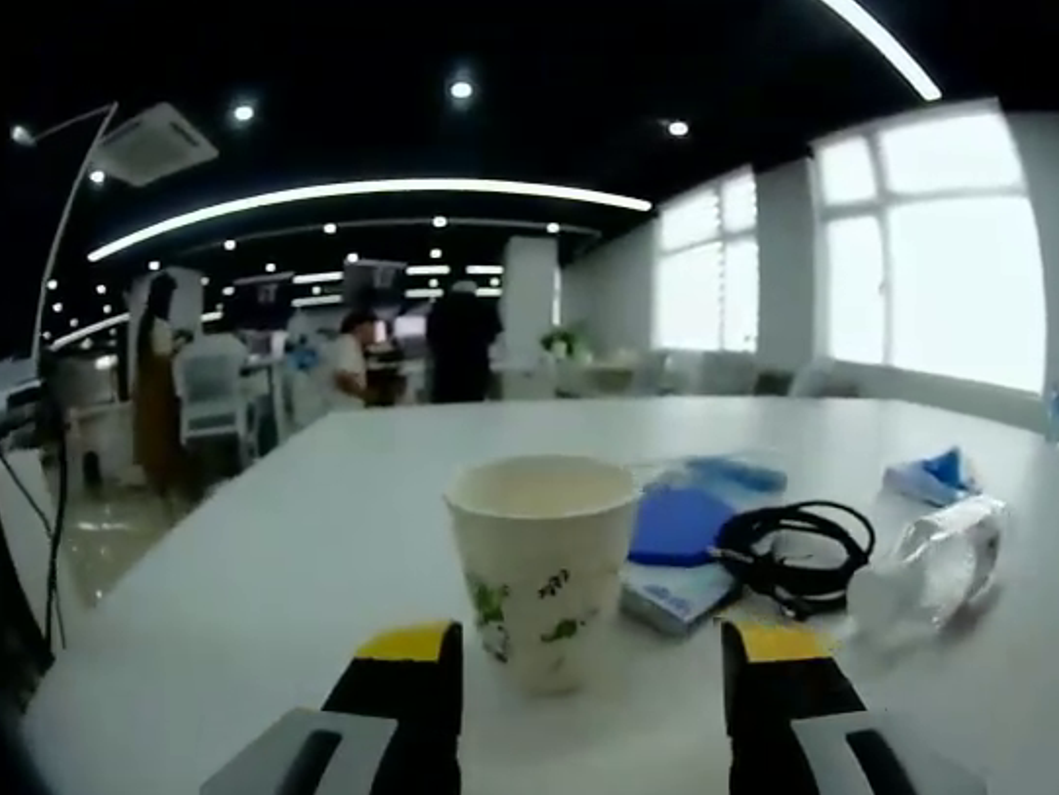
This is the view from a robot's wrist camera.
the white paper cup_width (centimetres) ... 5.5
